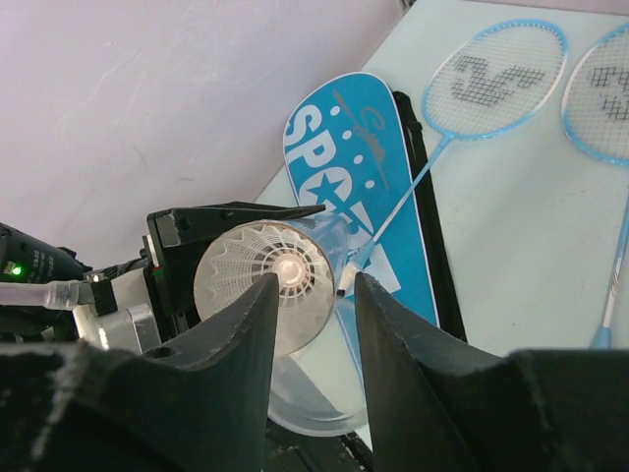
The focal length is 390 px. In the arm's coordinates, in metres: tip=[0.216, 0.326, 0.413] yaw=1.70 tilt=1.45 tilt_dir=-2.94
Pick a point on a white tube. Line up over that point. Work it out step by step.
White tube: pixel (53, 295)
Spot straight below the gripper: (491, 405)
Offset right in the image ≈ -0.106 m
Offset up in the image ≈ 0.001 m
Image right, in the arm's axes = (cos(yaw), sin(yaw)) = (cos(1.70), sin(1.70)) = (-0.129, 0.992)
Image up, in the arm's axes = (-sin(yaw), cos(yaw)) = (-0.992, -0.129)
Move = offset right · image right + offset up · image up = -0.106 · (-0.129, 0.992) + 0.001 · (-0.992, -0.129) = (0.013, -0.105) m
New position = tip + move = (0.216, 0.326) + (0.013, -0.105) = (0.229, 0.221) m
Length of the move = √(0.013² + (-0.105)²) = 0.106 m
Lined up before the move (within 0.02 m)? 0.106 ≥ 0.02, so no
